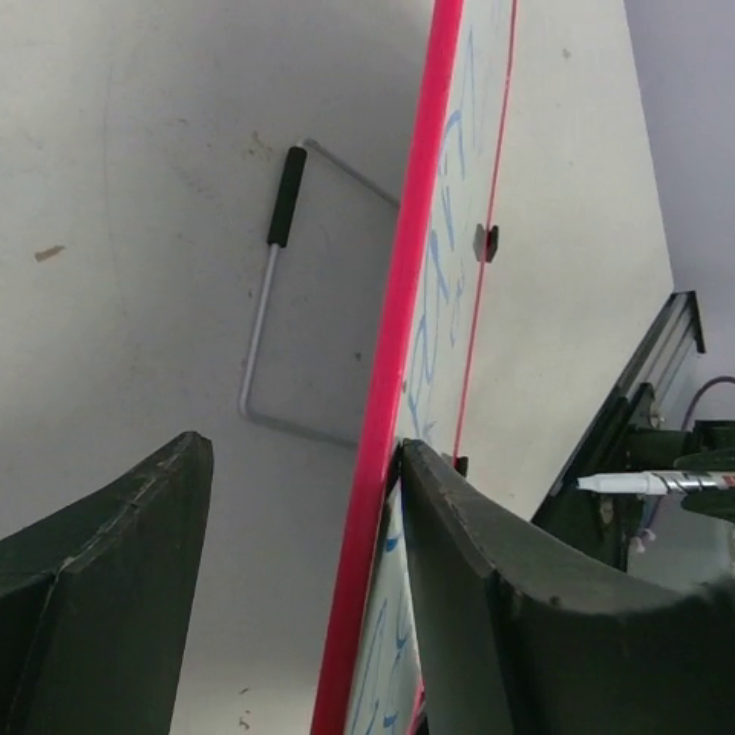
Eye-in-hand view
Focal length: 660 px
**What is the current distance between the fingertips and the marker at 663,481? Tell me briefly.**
It measures 20.9 cm.

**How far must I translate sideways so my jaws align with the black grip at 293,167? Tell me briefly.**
Close to 1.3 cm left.

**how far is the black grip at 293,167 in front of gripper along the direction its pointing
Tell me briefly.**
22.0 cm.

